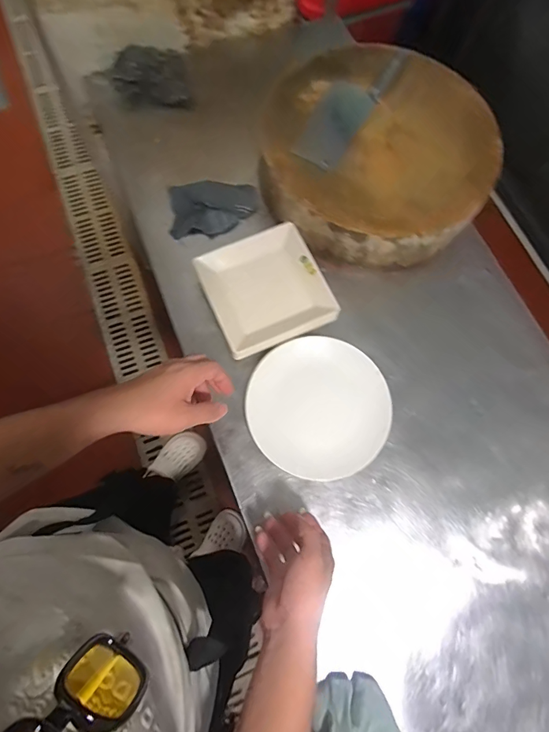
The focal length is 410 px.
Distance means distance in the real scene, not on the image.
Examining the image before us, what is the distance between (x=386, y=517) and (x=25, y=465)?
19.38 inches

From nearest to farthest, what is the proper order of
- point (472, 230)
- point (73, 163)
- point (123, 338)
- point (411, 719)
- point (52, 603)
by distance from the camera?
point (52, 603) → point (411, 719) → point (472, 230) → point (123, 338) → point (73, 163)

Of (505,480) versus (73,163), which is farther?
(73,163)

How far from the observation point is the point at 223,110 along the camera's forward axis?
854 millimetres

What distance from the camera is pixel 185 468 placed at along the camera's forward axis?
1.395 metres

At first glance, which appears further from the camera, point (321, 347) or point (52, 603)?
point (321, 347)

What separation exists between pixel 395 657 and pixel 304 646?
0.271m

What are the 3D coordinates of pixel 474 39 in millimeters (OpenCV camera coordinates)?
(774, -1263, 1578)

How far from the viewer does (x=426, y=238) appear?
663 millimetres

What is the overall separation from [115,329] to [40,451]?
1.317 metres

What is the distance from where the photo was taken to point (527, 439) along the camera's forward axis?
0.659 m

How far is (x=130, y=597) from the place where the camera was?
33.2 cm

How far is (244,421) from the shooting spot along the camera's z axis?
651 millimetres

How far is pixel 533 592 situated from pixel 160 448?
114.9cm

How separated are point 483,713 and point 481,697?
0.018 metres

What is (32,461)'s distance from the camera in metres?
0.389

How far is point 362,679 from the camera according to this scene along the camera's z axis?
1.812 ft

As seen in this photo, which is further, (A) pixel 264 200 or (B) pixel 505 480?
(A) pixel 264 200

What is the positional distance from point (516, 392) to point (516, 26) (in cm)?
157.5

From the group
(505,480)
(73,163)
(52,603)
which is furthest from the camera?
(73,163)

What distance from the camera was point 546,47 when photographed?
1.449 m

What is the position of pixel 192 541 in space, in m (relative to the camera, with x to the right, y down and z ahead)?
(-0.277, 0.590, 1.373)

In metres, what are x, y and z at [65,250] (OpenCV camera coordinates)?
(-0.867, -0.479, 1.689)
